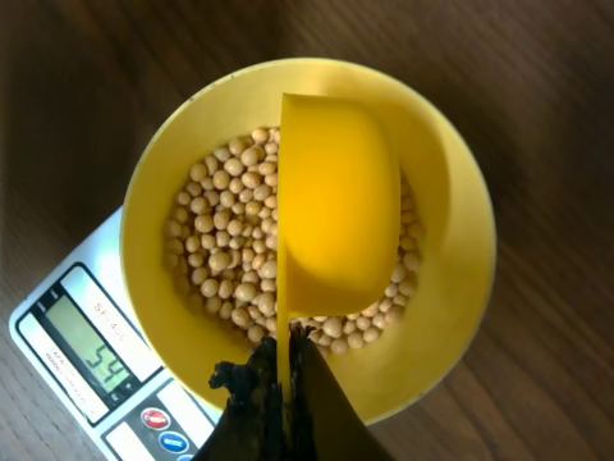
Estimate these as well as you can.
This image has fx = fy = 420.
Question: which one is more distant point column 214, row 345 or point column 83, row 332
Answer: point column 83, row 332

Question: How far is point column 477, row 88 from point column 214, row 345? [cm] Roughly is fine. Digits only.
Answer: 18

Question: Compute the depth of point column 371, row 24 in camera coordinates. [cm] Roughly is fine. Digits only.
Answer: 21

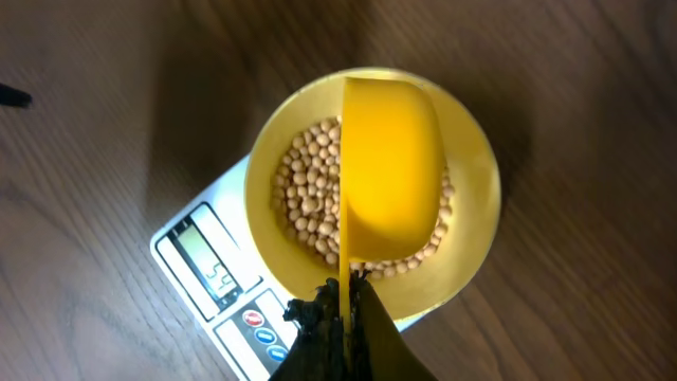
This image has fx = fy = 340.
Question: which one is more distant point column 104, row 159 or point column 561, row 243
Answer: point column 104, row 159

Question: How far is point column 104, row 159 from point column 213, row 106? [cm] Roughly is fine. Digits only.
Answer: 10

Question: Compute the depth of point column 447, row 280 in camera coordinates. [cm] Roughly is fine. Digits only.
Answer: 17

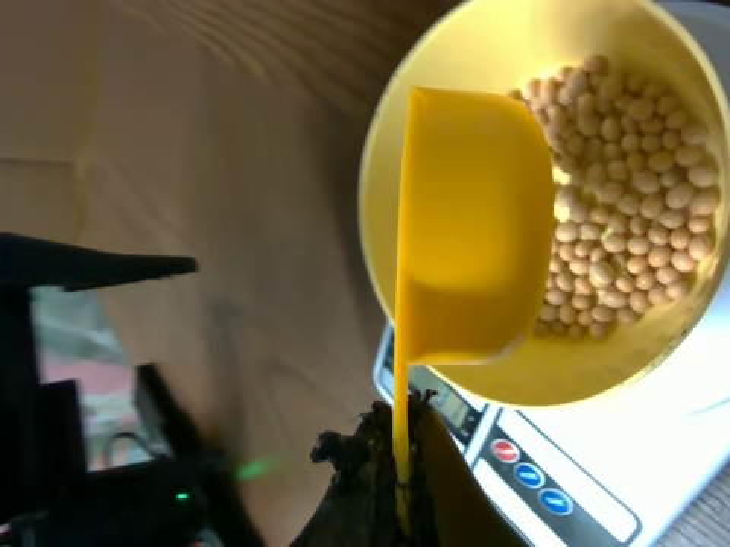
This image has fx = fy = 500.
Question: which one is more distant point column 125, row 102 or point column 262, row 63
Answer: point column 125, row 102

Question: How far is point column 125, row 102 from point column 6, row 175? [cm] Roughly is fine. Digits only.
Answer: 27

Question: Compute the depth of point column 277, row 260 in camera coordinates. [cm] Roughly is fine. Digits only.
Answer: 39

